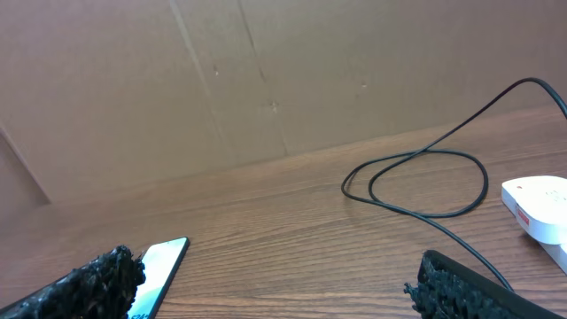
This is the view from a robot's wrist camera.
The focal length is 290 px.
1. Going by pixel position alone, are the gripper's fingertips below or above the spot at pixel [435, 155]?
below
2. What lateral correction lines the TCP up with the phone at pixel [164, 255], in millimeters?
184 to the left
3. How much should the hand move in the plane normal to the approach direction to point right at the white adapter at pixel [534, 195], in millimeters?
251 to the right, 80 down
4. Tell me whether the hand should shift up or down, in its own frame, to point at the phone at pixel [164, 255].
down
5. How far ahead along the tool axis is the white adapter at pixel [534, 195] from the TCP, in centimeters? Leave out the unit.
17.2
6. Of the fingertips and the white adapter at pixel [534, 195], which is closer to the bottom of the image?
the fingertips
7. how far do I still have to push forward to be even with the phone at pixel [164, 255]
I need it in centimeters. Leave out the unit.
26.9
